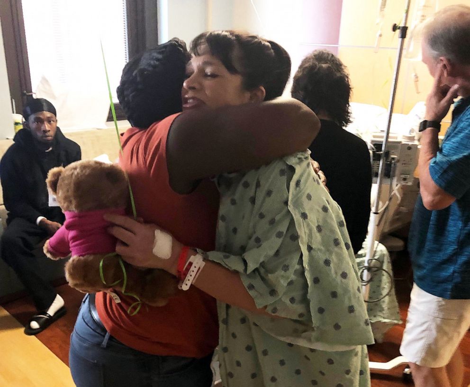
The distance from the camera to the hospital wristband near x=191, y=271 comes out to 1.23 m.
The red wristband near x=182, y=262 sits 1.23 m from the camera.
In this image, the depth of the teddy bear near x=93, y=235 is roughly 1.25 m.
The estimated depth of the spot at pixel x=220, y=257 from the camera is 1.24 m.
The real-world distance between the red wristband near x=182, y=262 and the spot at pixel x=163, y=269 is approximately 0.05 m.
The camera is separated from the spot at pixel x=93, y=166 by 1.25 m.
